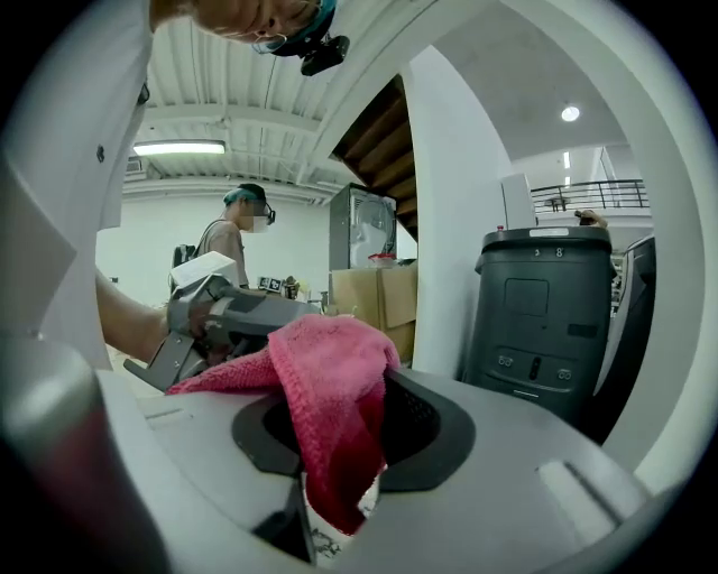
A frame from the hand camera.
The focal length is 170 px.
Question: Which is nearer to us in this shot, point (x=457, y=307) or point (x=359, y=258)?
Answer: Point (x=457, y=307).

Question: Tell me if point (x=290, y=136) is beyond 90 centimeters from the camera. Write 1 for yes and 0 for no.
Answer: 1

Question: Depth-wise, the pink cloth at (x=331, y=399) or point (x=209, y=348): which comes first?
Answer: The pink cloth at (x=331, y=399).

Question: Find the distance between point (x=307, y=211) and the camera.
Answer: Around 317.8 centimeters.

Question: Need depth of point (x=505, y=222) from the camera.
Answer: Around 130.0 centimeters.

Question: Estimate how far from the lens point (x=468, y=301) is.
Answer: Around 88.3 centimeters.

